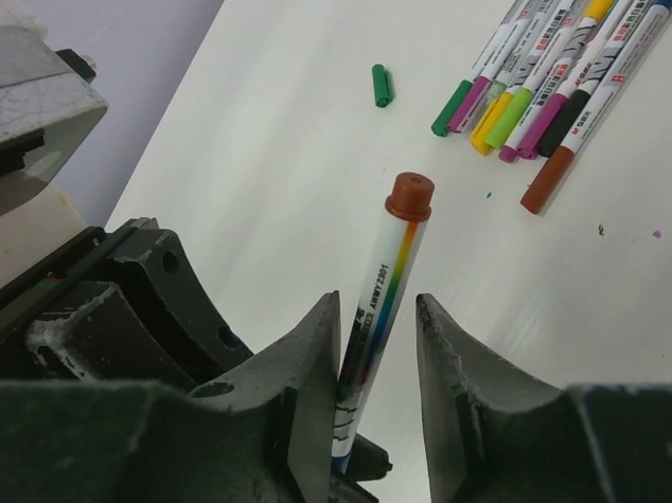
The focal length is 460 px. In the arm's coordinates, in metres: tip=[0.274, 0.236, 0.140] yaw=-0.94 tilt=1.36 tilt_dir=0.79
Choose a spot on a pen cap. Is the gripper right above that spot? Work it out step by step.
Pen cap: at (409, 200)
Where the gripper would land: (525, 362)
Gap right in the image ≈ 0.041 m (measured in the arm's xy plane; from this camera angle, the point appears left of the landing spot)
Gap up in the image ≈ 0.002 m
Image right, in the arm's axes = (cos(yaw), sin(yaw)) = (cos(-0.94), sin(-0.94)) = (0.590, -0.808)
Image up, in the arm's axes = (-sin(yaw), cos(yaw)) = (0.808, 0.590)
Move = gap right * image right + gap up * image up = 0.041 * (0.590, -0.808) + 0.002 * (0.808, 0.590) = (0.026, -0.032) m
New position = tip + move = (0.274, 0.236) + (0.026, -0.032) = (0.300, 0.204) m
Length of the move = sqrt(0.026^2 + (-0.032)^2) = 0.041 m
Lined up (within 0.02 m)? 0.041 >= 0.02, so no
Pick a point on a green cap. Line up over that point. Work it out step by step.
Green cap: at (506, 124)
Where the gripper would land: (525, 362)
Gap right in the image ≈ 0.010 m (measured in the arm's xy plane; from this camera angle, the point appears left of the landing spot)
Gap up in the image ≈ 0.145 m
Image right, in the arm's axes = (cos(yaw), sin(yaw)) = (cos(-0.94), sin(-0.94)) = (0.590, -0.808)
Image up, in the arm's axes = (-sin(yaw), cos(yaw)) = (0.808, 0.590)
Move = gap right * image right + gap up * image up = 0.010 * (0.590, -0.808) + 0.145 * (0.808, 0.590) = (0.123, 0.077) m
New position = tip + move = (0.274, 0.236) + (0.123, 0.077) = (0.397, 0.313) m
Length of the move = sqrt(0.123^2 + 0.077^2) = 0.145 m
Lined up to begin with (within 0.02 m)? 0.145 >= 0.02, so no
